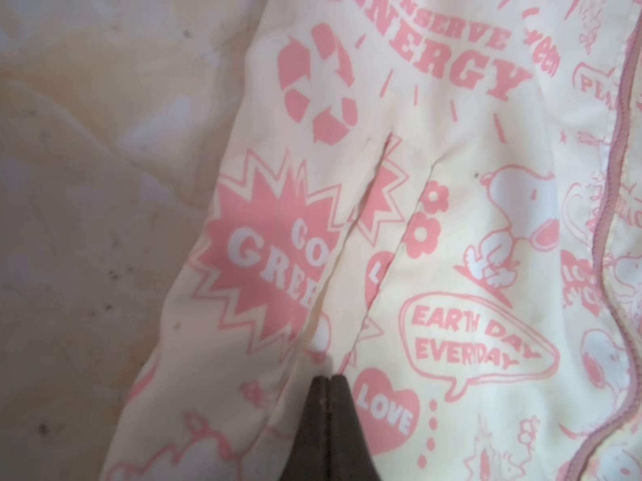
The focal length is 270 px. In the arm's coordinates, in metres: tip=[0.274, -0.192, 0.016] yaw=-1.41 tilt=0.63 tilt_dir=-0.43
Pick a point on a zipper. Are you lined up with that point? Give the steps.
Zipper: at (634, 398)
Where the gripper would land if it went straight down: (324, 387)
Error right in the picture ≈ 0.170 m
Error up in the picture ≈ -0.029 m
Picture right, in the arm's axes = (cos(yaw), sin(yaw)) = (cos(-1.41), sin(-1.41)) = (0.160, -0.987)
Picture up, in the arm's axes = (-sin(yaw), cos(yaw)) = (0.987, 0.160)
Move = error right * picture right + error up * picture up = 0.170 * (0.160, -0.987) + (-0.029) * (0.987, 0.160) = (-0.001, -0.172) m
Goal = tip + move = (0.274, -0.192) + (-0.001, -0.172) = (0.273, -0.364) m
Distance to move = sqrt((-0.001)^2 + (-0.172)^2) = 0.172 m
Lined up (within 0.02 m)? 0.172 >= 0.02, so no
